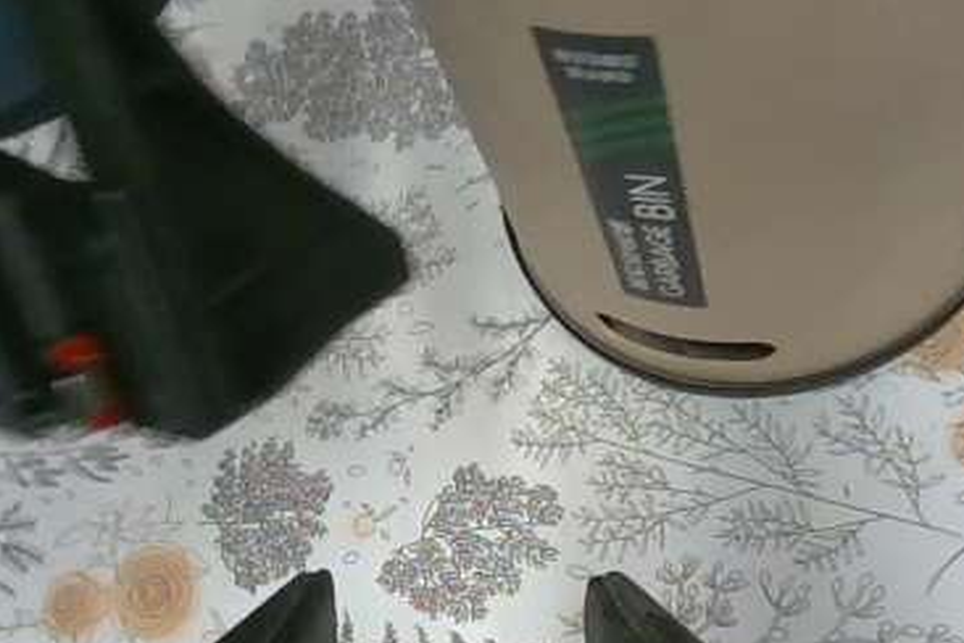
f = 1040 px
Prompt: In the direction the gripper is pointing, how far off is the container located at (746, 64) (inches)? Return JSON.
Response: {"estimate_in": 4.5}

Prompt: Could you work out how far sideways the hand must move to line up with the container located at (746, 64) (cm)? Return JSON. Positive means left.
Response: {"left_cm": -5.7}

